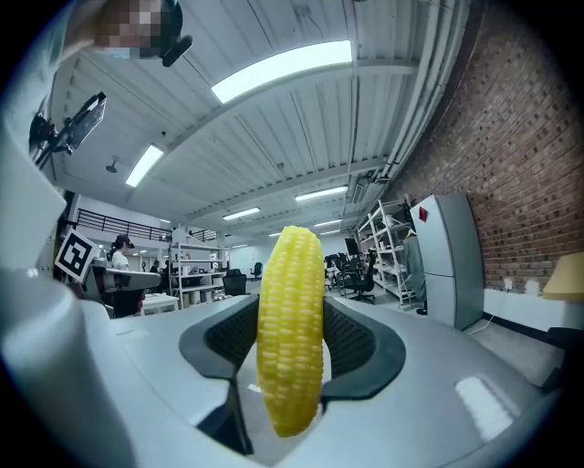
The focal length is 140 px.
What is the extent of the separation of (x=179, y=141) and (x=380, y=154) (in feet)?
11.34

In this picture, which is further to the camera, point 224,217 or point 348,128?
point 224,217

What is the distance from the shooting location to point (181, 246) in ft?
10.14

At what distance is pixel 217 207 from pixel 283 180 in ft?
6.40

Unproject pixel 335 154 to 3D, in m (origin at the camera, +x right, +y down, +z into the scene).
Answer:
(0.801, -1.330, 2.264)

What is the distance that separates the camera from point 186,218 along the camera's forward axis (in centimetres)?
371.3

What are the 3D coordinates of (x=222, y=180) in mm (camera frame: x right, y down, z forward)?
(-1404, -947, 2540)

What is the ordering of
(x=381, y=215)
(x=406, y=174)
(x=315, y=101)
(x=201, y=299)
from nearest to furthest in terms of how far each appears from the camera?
(x=315, y=101), (x=406, y=174), (x=381, y=215), (x=201, y=299)

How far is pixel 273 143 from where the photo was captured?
1906mm

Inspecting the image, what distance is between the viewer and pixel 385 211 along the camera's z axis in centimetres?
247.6

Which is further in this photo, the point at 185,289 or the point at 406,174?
the point at 185,289

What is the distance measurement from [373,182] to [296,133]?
2153 mm

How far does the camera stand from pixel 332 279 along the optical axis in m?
4.10

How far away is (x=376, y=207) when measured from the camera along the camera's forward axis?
3.84 meters

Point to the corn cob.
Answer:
[290,273]

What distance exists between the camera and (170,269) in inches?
115.33

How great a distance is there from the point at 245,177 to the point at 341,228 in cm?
398.6

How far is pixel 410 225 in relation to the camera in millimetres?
1733
